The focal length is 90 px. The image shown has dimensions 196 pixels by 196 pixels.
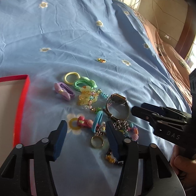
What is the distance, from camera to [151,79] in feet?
1.038

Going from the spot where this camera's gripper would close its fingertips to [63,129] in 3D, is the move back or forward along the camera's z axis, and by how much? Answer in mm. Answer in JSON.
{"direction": "back", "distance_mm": 35}

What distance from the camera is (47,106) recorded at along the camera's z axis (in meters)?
0.168

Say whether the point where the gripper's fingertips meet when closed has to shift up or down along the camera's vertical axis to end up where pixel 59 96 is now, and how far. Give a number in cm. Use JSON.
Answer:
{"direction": "up", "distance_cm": 4.1}

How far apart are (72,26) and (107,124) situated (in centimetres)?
46.6

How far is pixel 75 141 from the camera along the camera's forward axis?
142 millimetres

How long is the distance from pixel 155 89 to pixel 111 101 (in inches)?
8.04

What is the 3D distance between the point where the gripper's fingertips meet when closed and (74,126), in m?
0.044

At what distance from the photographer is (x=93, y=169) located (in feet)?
0.372

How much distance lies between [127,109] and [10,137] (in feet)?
0.841

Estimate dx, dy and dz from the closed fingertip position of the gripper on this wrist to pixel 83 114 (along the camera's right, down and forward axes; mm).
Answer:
(-12, -4, 51)

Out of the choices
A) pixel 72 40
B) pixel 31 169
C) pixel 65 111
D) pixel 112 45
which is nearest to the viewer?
pixel 31 169

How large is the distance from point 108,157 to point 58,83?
17.8 cm

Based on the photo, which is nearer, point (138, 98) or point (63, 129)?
point (63, 129)

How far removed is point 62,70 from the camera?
22.7 cm

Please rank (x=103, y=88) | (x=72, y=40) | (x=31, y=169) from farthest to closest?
1. (x=72, y=40)
2. (x=103, y=88)
3. (x=31, y=169)

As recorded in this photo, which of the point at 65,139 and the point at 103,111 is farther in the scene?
the point at 103,111

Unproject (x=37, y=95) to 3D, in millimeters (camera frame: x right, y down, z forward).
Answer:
(-134, -5, 176)

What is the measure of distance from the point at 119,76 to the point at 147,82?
122 mm

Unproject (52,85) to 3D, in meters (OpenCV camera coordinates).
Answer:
(-0.108, -0.030, 0.202)

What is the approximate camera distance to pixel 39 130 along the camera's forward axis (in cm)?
13.4

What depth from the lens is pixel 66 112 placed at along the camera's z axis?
0.173 metres

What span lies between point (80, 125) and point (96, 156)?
62mm

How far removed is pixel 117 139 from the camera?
3.20 inches

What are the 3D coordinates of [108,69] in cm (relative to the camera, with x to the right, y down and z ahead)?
(3.3, -8.8, 28.2)

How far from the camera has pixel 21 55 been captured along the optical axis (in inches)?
9.20

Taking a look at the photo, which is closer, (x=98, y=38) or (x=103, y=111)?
(x=103, y=111)
